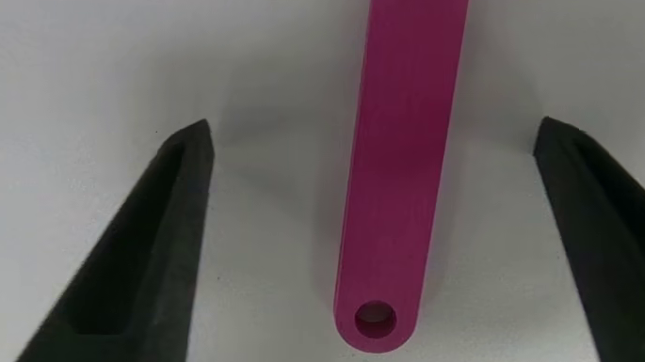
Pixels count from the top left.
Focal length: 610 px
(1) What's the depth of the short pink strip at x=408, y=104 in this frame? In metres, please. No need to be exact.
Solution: 0.12 metres.
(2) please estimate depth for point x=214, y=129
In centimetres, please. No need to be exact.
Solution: 13 centimetres.
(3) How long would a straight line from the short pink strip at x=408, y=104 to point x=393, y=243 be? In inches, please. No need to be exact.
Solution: 1 inch.
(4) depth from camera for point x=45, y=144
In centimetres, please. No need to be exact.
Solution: 13 centimetres.
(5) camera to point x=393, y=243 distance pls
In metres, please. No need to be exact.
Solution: 0.13 metres.
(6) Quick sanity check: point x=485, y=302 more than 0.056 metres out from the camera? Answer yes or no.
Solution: Yes.
